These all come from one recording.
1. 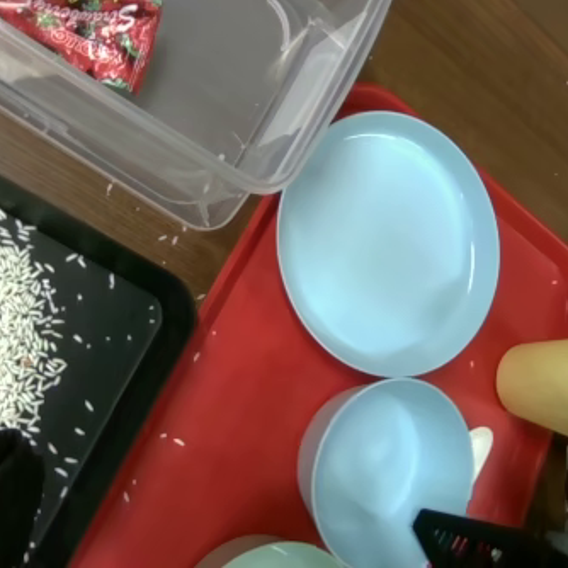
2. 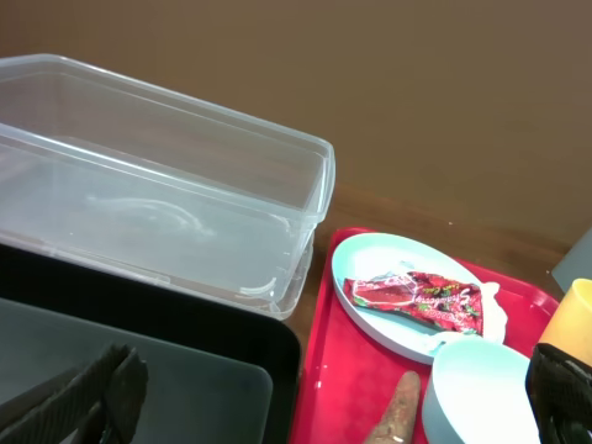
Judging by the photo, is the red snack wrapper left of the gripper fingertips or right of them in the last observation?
right
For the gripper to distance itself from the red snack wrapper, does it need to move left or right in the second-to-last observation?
right
